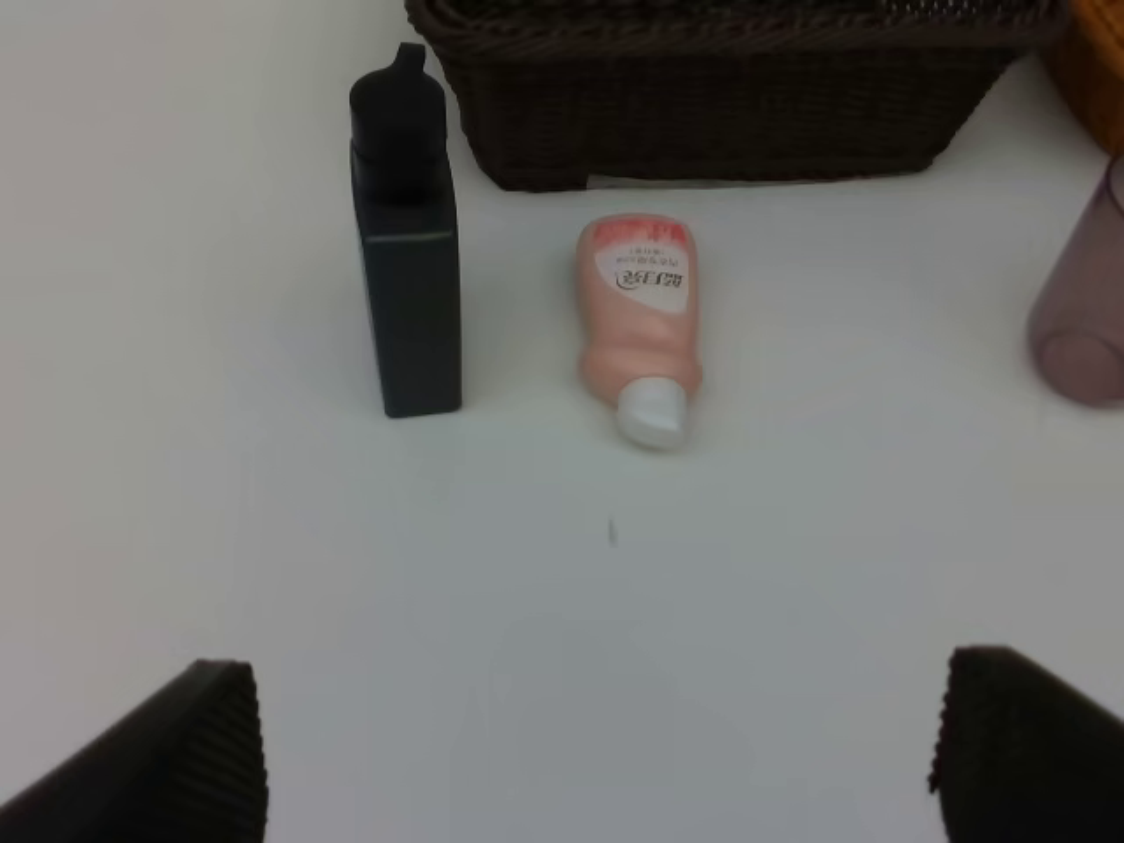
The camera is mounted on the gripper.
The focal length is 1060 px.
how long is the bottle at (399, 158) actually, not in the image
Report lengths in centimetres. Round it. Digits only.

14

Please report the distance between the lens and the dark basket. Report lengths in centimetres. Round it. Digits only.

47

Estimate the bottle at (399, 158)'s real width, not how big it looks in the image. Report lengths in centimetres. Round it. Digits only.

3

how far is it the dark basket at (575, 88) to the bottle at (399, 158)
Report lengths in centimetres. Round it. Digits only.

14

